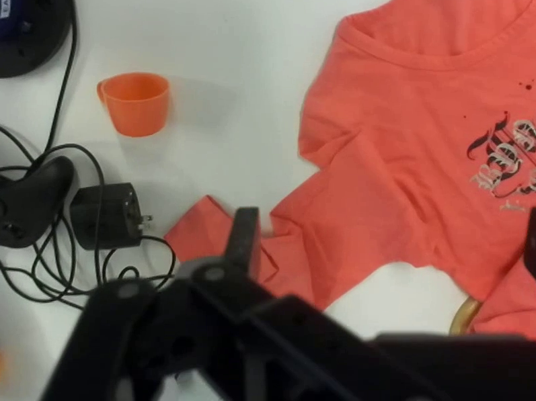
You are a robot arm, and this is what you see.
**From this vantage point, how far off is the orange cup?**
Its depth is about 16.3 inches.

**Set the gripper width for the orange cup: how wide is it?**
2.1 inches wide.

